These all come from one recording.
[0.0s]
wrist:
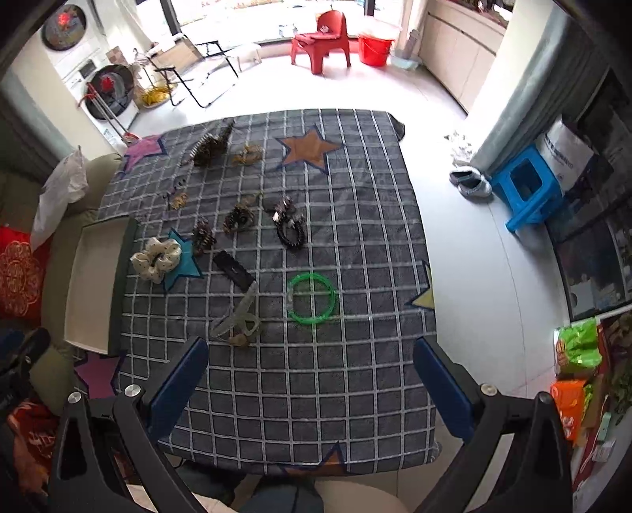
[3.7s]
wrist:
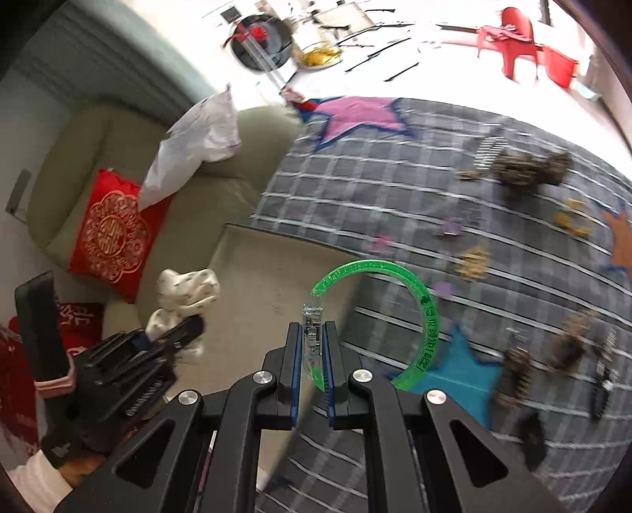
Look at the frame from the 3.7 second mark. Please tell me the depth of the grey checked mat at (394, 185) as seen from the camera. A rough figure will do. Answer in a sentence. That's 11 inches.
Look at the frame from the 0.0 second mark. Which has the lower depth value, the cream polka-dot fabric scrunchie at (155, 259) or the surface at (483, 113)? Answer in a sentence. That would be the cream polka-dot fabric scrunchie at (155, 259).
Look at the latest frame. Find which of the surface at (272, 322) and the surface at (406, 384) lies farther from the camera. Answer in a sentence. The surface at (272, 322) lies farther out.
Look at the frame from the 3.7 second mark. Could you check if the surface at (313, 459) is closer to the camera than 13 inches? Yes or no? Yes.
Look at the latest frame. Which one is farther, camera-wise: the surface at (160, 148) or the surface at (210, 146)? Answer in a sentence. I think the surface at (160, 148).
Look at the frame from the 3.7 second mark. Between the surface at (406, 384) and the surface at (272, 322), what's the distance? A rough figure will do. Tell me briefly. Somewhere around 7 inches.
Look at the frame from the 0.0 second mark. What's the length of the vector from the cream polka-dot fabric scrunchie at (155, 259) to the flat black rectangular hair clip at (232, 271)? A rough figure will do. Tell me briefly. Estimated: 6 inches.
